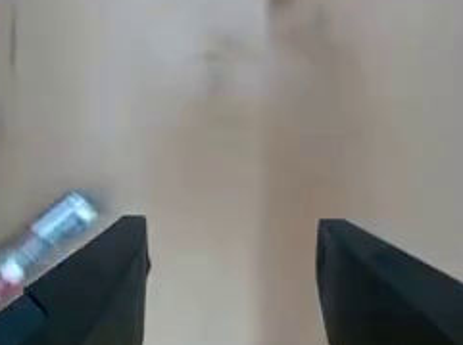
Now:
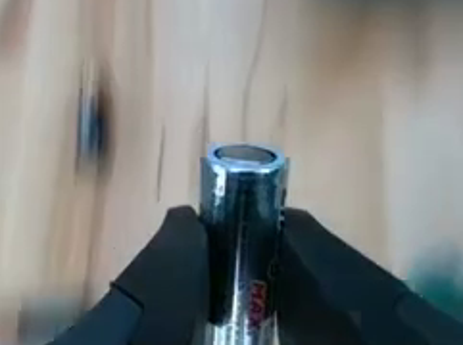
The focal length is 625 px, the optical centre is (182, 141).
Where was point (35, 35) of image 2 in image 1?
out of view
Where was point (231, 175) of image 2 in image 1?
moved
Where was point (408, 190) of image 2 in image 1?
out of view
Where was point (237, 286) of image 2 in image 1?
moved
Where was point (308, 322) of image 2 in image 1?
on the gripper
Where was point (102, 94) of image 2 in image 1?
out of view
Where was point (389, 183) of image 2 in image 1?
out of view
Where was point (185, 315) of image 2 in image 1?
on the gripper
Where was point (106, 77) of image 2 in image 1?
out of view
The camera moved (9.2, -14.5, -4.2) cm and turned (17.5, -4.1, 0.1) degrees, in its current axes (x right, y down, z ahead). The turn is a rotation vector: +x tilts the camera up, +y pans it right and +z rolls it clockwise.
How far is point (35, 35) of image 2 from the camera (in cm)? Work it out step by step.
Match in image 1: out of view, so can't triangulate
Depth ≈ 31.8 cm
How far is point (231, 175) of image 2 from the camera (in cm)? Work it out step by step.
Match in image 1: it moved, so can't triangulate
Depth ≈ 9.2 cm
